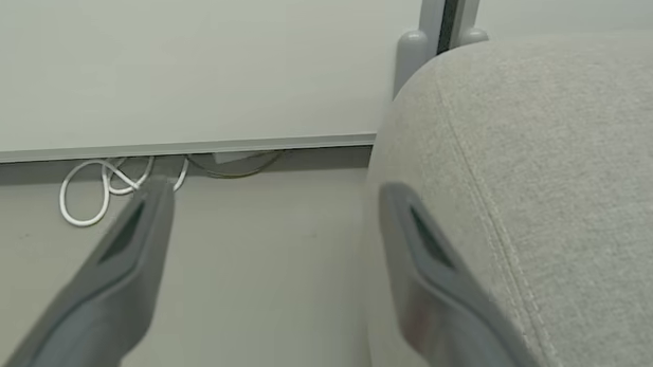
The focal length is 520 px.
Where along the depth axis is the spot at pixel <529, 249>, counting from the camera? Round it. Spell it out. Ten inches
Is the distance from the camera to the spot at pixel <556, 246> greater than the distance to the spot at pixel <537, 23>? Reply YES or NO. NO
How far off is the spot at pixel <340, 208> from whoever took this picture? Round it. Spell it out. Thirty inches
